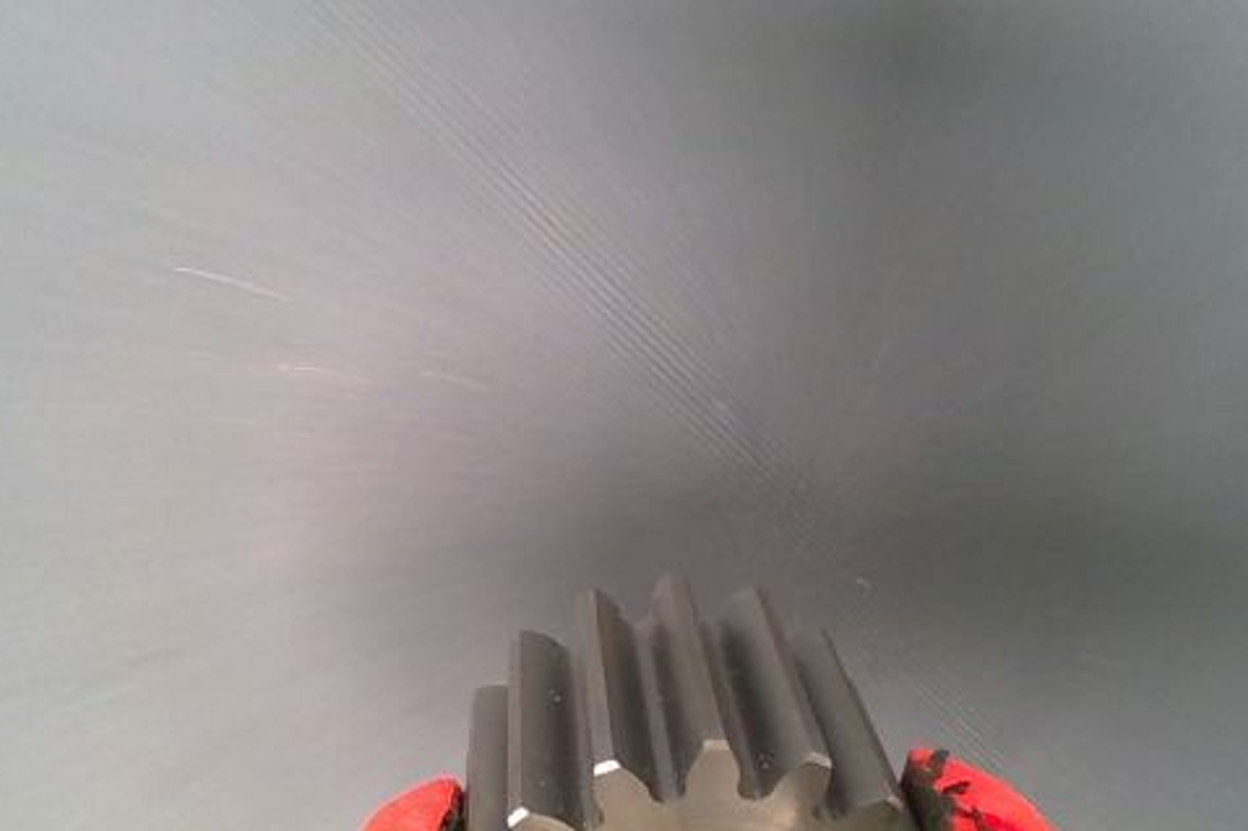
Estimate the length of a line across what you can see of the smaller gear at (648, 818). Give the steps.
Physical size ≈ 3.7 cm
Opposite edges: (469, 816), (909, 823)
Apparent size = √((909 − 469)² + (823 − 816)²) = 440 px
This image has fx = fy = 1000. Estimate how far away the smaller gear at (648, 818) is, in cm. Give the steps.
Depth = focal length × physical size ÷ apparent size = 1000 × 3.7 ÷ 440 = 8.4 cm
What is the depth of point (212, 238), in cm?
13.0
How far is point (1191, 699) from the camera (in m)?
0.173
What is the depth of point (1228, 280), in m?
0.149
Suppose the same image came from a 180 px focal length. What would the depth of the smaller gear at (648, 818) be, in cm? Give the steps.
Depth = focal length × physical size ÷ apparent size = 180 × 3.7 ÷ 440 = 1.5 cm
